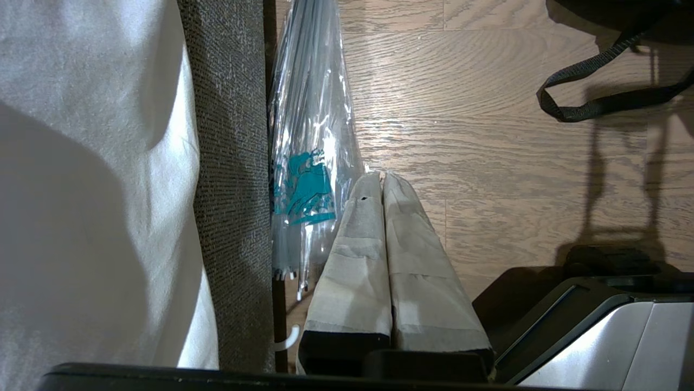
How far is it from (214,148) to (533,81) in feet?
1.584

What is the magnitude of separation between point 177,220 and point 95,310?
0.066 metres

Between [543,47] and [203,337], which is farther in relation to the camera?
[543,47]

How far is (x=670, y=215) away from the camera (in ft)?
1.742

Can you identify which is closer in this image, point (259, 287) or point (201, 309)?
point (201, 309)

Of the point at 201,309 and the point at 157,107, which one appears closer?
the point at 157,107

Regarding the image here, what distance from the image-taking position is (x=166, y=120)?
0.209m

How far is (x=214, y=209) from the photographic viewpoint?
27.6cm

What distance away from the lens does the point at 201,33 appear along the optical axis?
0.854ft

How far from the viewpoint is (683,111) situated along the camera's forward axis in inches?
20.44

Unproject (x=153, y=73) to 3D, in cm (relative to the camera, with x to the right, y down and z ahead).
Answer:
(-10.7, -7.1, 19.4)

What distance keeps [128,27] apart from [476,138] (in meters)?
0.479

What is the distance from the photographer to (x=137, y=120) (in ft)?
0.606

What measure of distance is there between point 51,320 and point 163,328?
0.067 metres

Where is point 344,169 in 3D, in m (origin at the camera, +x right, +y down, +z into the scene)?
(-0.003, -0.044, 0.490)

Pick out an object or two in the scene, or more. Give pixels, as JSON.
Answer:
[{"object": "long clear plastic bag", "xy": [309, 136]}]

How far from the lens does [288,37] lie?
52.0 centimetres

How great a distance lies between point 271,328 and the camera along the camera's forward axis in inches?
17.31
